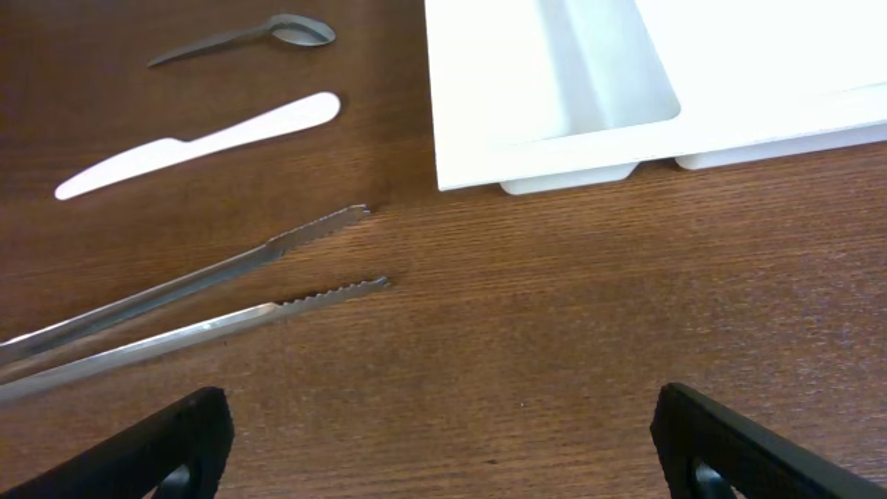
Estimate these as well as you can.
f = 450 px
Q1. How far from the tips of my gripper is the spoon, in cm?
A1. 27.8 centimeters

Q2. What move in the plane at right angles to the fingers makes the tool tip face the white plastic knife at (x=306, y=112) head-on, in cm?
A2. Left by 7.9 centimeters / up by 3.0 centimeters

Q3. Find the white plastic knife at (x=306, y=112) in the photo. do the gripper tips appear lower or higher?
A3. Lower

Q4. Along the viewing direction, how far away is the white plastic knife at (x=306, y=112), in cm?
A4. 25.6 centimeters

